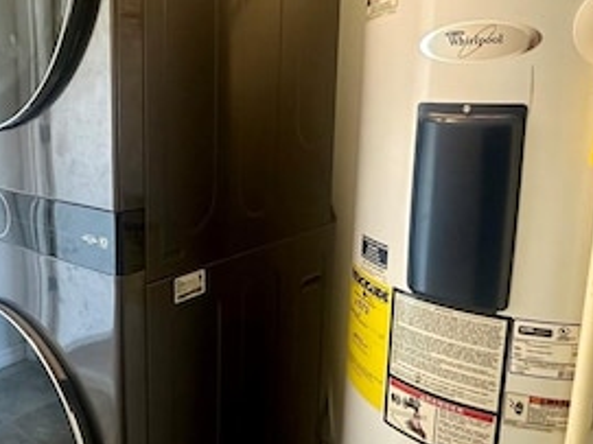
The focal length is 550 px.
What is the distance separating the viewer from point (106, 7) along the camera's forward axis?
69 cm

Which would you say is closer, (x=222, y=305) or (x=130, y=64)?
(x=130, y=64)

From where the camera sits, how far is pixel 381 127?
77 cm

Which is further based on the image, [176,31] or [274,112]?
[274,112]

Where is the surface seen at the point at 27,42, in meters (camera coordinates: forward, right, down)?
(0.76, -0.42, -0.28)

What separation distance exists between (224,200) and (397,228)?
333 mm

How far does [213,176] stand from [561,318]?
1.74 ft

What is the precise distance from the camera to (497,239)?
2.24 feet

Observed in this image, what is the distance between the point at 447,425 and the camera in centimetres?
76

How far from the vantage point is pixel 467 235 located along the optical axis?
69 centimetres

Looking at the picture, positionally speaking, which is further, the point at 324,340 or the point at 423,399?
the point at 324,340

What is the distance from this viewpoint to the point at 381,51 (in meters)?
0.77

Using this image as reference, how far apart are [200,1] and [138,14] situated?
14 cm

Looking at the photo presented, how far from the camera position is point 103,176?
744mm

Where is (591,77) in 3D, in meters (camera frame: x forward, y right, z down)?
(0.63, 0.30, -0.15)

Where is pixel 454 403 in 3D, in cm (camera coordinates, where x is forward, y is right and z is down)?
(75, 18, 22)

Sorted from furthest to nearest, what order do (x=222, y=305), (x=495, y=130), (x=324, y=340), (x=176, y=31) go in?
(x=324, y=340)
(x=222, y=305)
(x=176, y=31)
(x=495, y=130)

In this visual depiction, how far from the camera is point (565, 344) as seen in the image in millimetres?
698

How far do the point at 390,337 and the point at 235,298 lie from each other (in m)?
0.34

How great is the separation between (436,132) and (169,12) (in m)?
0.41

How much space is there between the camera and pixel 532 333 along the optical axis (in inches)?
27.4

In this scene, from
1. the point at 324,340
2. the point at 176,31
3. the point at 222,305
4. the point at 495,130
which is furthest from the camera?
the point at 324,340

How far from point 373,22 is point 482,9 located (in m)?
0.18
